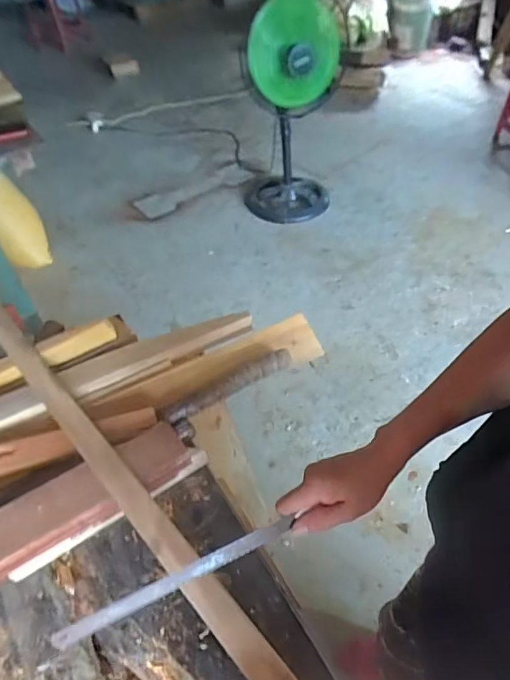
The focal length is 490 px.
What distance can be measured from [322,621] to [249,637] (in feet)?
2.496

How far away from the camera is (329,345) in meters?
1.852

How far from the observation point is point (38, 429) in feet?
2.554

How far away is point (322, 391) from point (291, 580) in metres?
0.661

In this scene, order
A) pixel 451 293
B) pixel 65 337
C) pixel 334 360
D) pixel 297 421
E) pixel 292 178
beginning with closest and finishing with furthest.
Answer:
pixel 65 337 → pixel 297 421 → pixel 334 360 → pixel 451 293 → pixel 292 178

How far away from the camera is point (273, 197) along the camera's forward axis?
103.21 inches

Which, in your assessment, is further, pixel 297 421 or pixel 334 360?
pixel 334 360

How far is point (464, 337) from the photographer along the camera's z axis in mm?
1783

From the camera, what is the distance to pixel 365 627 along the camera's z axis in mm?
1084

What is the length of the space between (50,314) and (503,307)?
1824 millimetres

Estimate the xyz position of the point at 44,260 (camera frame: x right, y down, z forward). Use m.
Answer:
(-0.935, -0.322, 2.438)

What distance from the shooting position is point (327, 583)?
1199mm

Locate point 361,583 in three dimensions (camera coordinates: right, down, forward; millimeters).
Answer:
(288, 655, 1192)

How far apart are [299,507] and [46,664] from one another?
0.367 meters

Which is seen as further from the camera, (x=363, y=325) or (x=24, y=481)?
(x=363, y=325)

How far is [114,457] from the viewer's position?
25.38 inches

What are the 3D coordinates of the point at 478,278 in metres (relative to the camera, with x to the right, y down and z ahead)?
(0.938, -0.233, 2.008)

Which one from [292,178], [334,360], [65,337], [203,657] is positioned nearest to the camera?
[203,657]

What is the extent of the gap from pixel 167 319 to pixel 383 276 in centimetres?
93.0

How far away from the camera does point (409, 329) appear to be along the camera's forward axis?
1.859 m

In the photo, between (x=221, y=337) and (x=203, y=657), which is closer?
(x=203, y=657)

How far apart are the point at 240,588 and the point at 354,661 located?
0.678 meters

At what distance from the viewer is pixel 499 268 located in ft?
6.664
